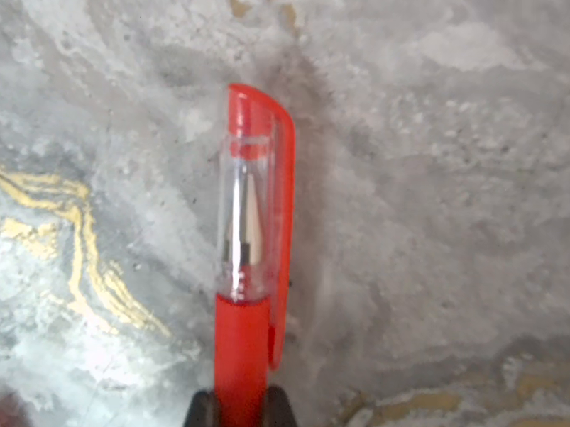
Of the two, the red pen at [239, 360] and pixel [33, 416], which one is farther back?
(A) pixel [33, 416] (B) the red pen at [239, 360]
(A)
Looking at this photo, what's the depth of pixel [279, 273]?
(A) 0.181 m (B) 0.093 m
(B)
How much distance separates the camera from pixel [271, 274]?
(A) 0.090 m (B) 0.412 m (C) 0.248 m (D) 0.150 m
(A)
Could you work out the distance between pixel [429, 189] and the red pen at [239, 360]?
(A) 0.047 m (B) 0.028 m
(A)
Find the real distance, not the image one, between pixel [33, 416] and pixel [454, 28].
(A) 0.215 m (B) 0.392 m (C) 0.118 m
(C)
